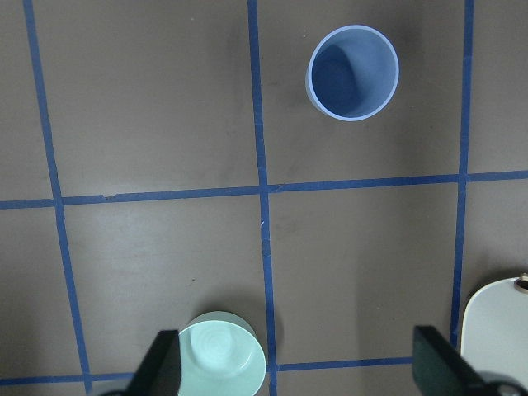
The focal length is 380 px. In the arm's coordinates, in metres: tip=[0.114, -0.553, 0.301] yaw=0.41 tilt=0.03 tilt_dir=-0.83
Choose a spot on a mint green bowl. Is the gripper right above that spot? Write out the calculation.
Mint green bowl: at (223, 354)
Spot straight below the gripper: (274, 212)
Gap right in the picture ≈ -0.068 m
Gap up in the picture ≈ -0.185 m
Picture right, in the arm's axes = (cos(yaw), sin(yaw)) = (cos(0.41), sin(0.41)) = (0.917, 0.399)
Picture up, in the arm's axes = (-sin(yaw), cos(yaw)) = (-0.399, 0.917)
Move = gap right · picture right + gap up · picture up = -0.068 · (0.917, 0.399) + (-0.185) · (-0.399, 0.917) = (0.011, -0.197) m
New position = tip + move = (0.114, -0.553) + (0.011, -0.197) = (0.125, -0.750) m
Distance to move = √(0.011² + (-0.197)²) = 0.197 m
Lined up (within 0.02 m)? 0.197 ≥ 0.02, so no
